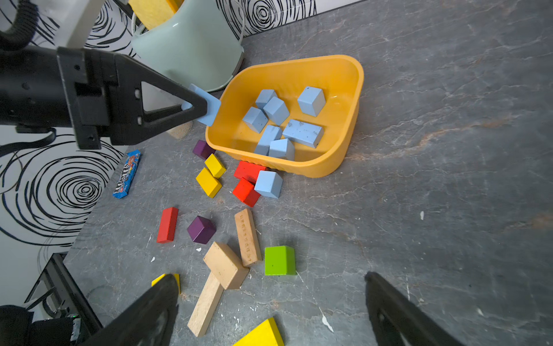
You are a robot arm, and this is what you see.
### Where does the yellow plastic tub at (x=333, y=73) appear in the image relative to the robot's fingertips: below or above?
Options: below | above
above

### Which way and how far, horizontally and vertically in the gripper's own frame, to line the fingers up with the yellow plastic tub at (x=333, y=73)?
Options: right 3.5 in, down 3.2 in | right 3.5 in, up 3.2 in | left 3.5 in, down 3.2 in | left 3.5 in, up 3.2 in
right 3.5 in, up 3.2 in

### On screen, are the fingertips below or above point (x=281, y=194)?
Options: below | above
below

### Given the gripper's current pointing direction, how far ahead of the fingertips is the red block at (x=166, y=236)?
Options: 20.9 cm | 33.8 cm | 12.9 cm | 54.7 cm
20.9 cm

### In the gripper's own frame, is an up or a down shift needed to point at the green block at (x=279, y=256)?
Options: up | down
down

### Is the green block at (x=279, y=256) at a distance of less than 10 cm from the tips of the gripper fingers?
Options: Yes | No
No

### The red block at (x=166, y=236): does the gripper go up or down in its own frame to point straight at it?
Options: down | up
down

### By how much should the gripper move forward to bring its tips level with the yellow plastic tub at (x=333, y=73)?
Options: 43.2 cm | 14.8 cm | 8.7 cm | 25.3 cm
25.3 cm

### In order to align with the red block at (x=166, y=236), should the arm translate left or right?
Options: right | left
left

